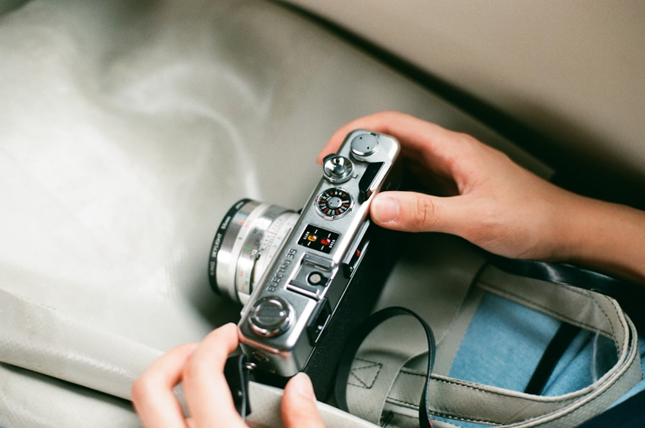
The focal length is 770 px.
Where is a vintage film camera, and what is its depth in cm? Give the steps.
Position in the image: (309, 263)
Endpoints: (255, 376), (377, 133)
Span in pixels = √((377 - 255)² + (376 - 133)²) = 272 px
Actual span ≈ 12.9 cm
Distance = focal length · actual span / span in pixels = 770 · 12.9 / 272 = 36.5 cm
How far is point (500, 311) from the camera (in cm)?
41.1
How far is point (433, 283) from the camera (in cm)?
42.6
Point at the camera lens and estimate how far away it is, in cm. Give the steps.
Position in the image: (247, 246)
Endpoints: (218, 293), (271, 205)
Span in pixels = √((271 - 218)² + (293 - 205)²) = 103 px
Actual span ≈ 5.3 cm
Distance = focal length · actual span / span in pixels = 770 · 5.3 / 103 = 39.6 cm
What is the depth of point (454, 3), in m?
0.390
